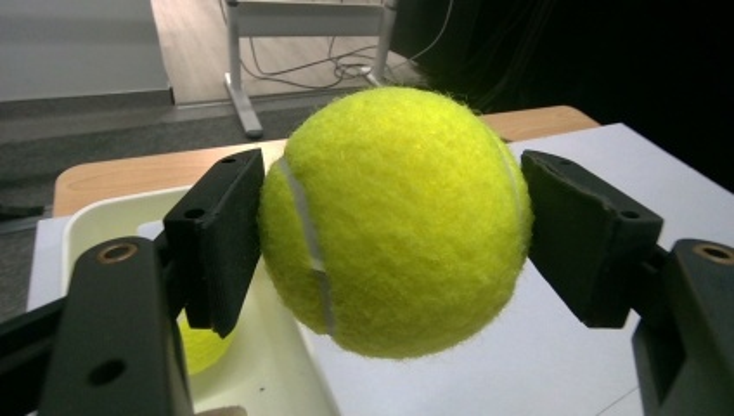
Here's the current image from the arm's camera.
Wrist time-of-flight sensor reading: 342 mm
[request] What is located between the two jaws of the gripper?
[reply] A tennis ball is between the two jaws.
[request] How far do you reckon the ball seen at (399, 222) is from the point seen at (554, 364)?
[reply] 29.0cm
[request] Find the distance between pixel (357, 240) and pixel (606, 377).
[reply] 31.7cm
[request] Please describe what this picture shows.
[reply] A black two-jawed gripper holds a yellow-green tennis ball above a table with a pale container on it, while cables lie on the floor in the background.
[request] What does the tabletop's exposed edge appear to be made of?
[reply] It appears to be made of light-coloured wood or a wood-effect material.
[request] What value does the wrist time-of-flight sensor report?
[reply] 342 mm
